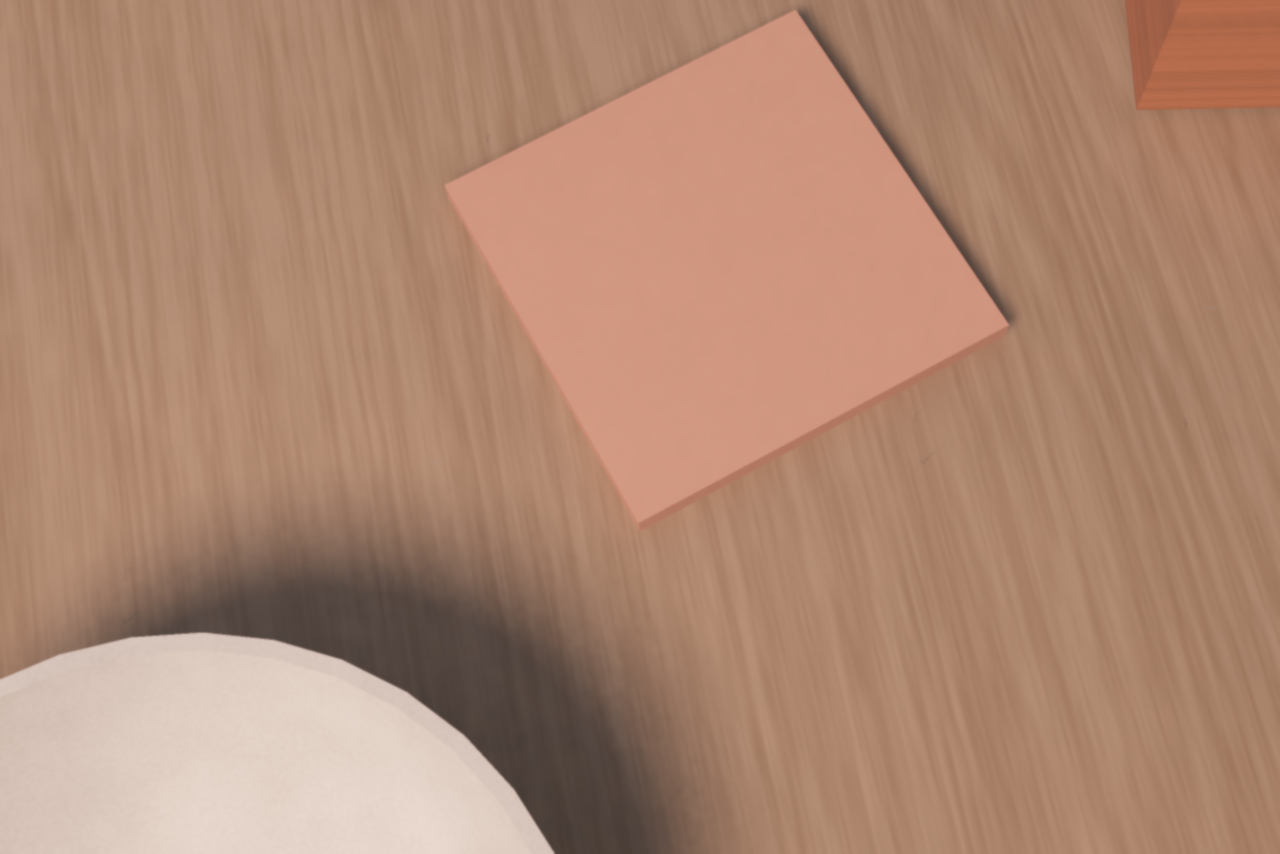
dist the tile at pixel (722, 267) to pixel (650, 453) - 0.042 m
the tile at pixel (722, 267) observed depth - 0.382 m
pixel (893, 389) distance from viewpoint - 0.373 m
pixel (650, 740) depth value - 0.355 m
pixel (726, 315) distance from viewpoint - 0.378 m
